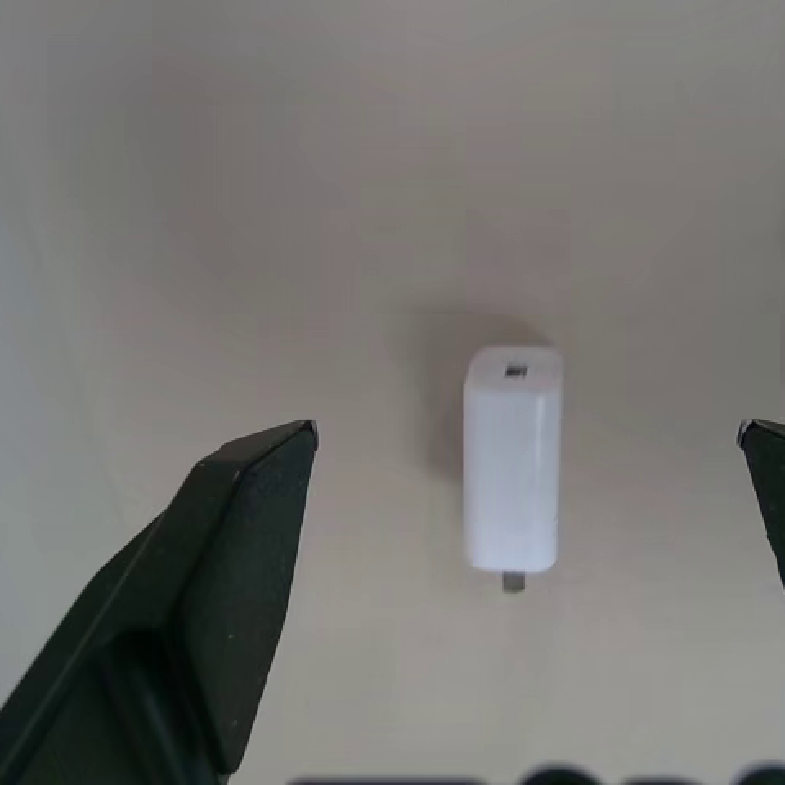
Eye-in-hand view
I'm wondering whether the white charger is less wide than 2 inches.
=> yes
Estimate the distance from the camera to the white charger. (Unit: inches)
=> Close to 6.1 inches.
